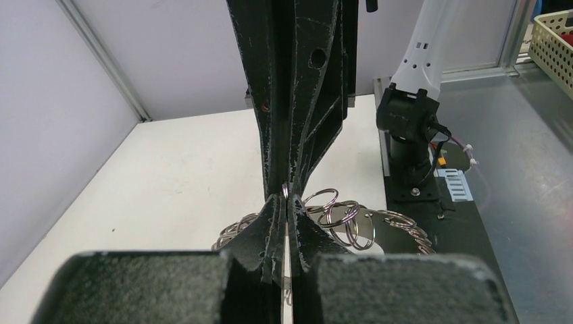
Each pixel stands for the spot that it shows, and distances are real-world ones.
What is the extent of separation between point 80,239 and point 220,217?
0.296 metres

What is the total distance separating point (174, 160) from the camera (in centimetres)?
69.7

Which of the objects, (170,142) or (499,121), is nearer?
(499,121)

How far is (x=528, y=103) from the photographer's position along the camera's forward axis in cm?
56.8

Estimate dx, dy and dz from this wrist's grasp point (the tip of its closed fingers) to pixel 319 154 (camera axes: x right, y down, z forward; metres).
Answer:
(0.020, -0.024, 0.039)

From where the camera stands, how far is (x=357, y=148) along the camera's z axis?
589mm

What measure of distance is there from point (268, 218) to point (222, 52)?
0.759 meters

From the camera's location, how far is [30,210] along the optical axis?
60.7 cm

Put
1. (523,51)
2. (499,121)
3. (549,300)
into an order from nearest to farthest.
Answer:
(549,300) < (499,121) < (523,51)

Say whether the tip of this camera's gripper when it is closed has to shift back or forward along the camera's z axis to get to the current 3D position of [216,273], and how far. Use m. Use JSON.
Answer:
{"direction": "back", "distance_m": 0.117}

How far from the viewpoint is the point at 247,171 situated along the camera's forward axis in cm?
61.1

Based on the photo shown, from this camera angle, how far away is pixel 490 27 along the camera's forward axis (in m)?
0.623

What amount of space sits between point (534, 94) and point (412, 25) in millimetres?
288

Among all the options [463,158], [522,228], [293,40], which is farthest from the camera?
[463,158]

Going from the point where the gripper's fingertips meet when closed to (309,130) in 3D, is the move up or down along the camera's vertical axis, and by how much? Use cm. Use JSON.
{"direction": "up", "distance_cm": 3.8}

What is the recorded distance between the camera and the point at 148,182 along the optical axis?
25.94 inches

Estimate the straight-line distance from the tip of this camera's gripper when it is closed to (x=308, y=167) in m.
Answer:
0.034

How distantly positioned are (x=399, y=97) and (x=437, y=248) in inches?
8.80

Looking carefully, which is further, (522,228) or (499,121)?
(499,121)

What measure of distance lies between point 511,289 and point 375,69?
1.833 feet

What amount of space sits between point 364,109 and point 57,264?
696 millimetres

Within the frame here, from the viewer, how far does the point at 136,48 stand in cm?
79.5

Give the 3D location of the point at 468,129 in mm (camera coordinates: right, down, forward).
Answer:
(341, -66, 558)

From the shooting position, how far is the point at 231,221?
525 mm

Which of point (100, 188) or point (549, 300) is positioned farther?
point (100, 188)

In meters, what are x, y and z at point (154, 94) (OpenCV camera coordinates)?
(-0.413, -0.213, 0.885)

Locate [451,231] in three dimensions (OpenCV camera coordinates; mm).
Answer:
(231, 97, 418)
